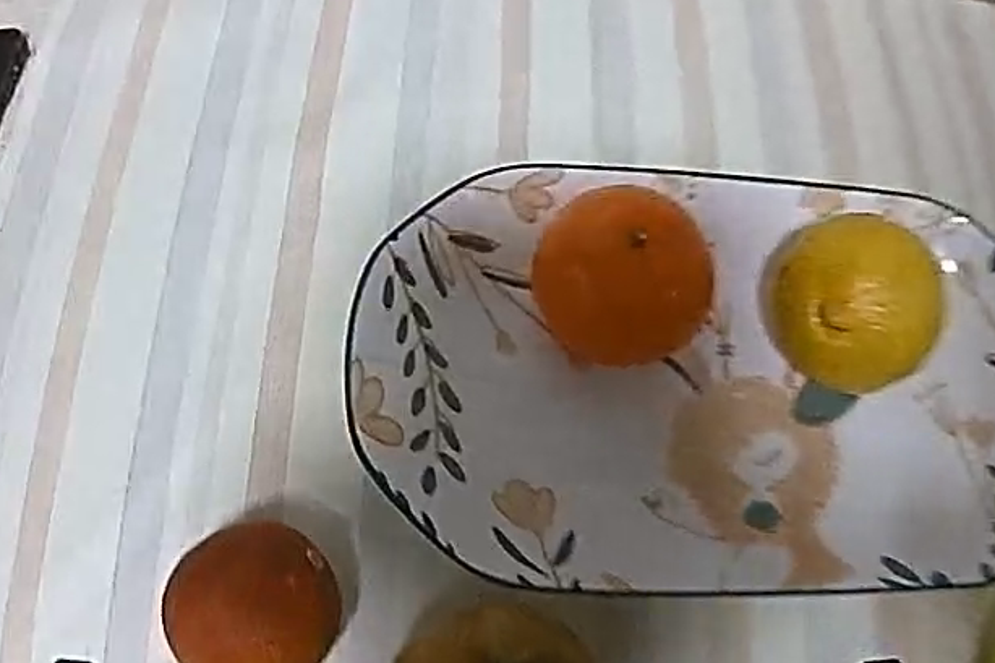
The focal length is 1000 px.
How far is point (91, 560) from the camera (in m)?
0.327
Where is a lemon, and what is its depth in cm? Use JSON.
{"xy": [856, 282], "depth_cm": 30.9}
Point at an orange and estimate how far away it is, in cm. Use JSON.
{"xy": [623, 276], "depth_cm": 31.6}
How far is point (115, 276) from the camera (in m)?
0.370
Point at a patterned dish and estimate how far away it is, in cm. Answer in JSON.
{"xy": [686, 472], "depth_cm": 33.9}
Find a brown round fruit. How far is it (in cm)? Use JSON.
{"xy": [253, 597], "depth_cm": 27.8}
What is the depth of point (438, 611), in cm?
32.5
